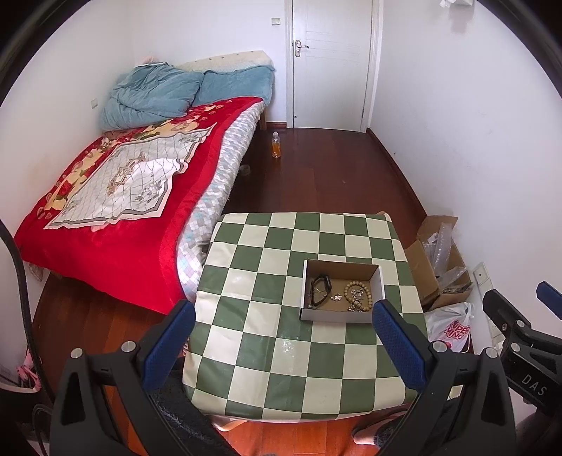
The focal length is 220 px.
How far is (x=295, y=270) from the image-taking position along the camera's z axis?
1.812 ft

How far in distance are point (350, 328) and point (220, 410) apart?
1.117 ft

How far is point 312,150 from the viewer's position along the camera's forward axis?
6.234 feet

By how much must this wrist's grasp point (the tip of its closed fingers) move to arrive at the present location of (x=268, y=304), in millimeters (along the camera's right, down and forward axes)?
(-32, 122, 362)

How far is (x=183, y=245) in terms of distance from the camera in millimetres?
576

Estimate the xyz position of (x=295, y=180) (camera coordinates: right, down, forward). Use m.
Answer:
(0.101, -0.432, 1.570)

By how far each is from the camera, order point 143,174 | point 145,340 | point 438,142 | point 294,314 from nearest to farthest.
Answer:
1. point 145,340
2. point 294,314
3. point 143,174
4. point 438,142

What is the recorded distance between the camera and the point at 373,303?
0.466m

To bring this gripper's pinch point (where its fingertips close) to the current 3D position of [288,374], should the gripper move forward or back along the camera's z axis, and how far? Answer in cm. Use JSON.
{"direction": "forward", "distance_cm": 25.4}

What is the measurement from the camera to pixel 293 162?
5.735 ft

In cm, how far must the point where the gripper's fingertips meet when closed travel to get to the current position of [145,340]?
8.4

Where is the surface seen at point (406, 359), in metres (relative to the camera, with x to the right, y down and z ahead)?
(0.053, 0.051, 0.070)

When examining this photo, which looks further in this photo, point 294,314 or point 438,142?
point 438,142

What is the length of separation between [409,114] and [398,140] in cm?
29.6

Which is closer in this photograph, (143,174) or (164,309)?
(164,309)

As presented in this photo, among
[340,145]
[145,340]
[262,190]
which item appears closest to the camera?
[145,340]

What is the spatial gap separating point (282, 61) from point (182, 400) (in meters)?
2.535

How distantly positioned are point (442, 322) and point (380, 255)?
53.1 cm

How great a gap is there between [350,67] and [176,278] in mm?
2409

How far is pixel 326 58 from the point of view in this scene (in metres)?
1.601

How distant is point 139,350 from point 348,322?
0.466 meters

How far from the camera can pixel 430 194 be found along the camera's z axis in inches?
45.60

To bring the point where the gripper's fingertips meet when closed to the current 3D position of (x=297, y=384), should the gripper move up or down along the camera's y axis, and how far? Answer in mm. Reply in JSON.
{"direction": "down", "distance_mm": 267}

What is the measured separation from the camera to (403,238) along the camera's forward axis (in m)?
1.197

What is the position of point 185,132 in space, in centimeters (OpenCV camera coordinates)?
(-61.9, -67.5, 115.5)

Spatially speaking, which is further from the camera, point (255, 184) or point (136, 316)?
point (255, 184)

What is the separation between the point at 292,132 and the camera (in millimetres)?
2205
